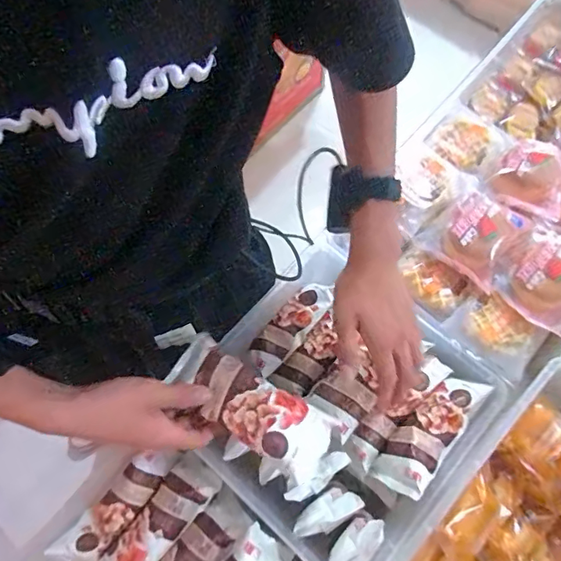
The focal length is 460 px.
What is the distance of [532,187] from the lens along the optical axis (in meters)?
0.596

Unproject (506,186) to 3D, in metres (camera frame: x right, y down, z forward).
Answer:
(0.303, -0.126, 0.624)

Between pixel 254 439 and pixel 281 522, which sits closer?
pixel 254 439

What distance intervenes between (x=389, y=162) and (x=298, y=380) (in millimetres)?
290

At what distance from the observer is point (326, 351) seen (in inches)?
23.50

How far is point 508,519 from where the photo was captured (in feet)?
1.615

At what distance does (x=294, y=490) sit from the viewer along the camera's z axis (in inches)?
18.90

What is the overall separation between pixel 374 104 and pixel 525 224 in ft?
0.911

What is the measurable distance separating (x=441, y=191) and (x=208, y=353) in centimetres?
36.4

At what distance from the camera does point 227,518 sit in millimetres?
524

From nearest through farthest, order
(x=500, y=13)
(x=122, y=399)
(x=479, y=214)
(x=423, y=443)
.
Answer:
1. (x=122, y=399)
2. (x=423, y=443)
3. (x=479, y=214)
4. (x=500, y=13)

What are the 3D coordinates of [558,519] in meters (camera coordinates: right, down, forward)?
(0.298, 0.256, 0.496)

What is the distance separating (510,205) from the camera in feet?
1.954

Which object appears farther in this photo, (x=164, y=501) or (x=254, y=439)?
(x=164, y=501)

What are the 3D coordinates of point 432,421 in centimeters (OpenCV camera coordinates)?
(17.0, 15.8, 52.0)

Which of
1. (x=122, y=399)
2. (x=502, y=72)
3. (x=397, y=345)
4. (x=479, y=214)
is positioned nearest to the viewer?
(x=122, y=399)

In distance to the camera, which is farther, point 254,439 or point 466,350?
point 466,350

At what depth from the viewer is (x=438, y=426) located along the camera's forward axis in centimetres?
51.6

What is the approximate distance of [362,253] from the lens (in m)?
0.449

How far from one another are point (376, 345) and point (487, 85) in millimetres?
507

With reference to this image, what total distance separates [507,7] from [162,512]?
1.751m

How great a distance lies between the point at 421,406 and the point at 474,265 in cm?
18.5

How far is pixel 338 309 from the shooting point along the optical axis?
1.494 feet
